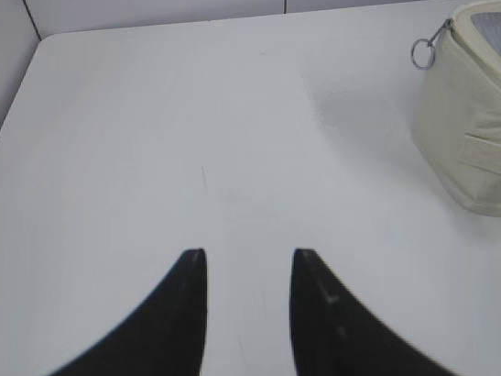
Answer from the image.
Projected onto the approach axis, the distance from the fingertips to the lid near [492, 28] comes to 12 inches.
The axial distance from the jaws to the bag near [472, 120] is 10 inches.
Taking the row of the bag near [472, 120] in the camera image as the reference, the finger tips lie below it.
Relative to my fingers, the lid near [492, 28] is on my right.
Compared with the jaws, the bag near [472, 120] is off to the right.
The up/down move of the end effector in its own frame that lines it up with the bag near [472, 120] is 1 inch down.
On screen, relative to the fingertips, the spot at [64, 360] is lower.
